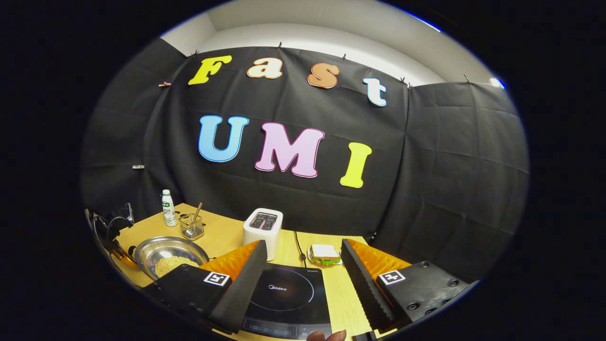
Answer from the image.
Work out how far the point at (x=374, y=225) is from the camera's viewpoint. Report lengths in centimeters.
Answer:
104.9 cm
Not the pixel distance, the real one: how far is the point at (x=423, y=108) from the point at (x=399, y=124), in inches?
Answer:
12.0 in
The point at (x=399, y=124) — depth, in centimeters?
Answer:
97.5 cm
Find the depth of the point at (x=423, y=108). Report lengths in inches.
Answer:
33.1 in
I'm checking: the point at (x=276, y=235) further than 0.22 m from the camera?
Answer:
yes
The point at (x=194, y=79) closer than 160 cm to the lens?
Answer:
yes
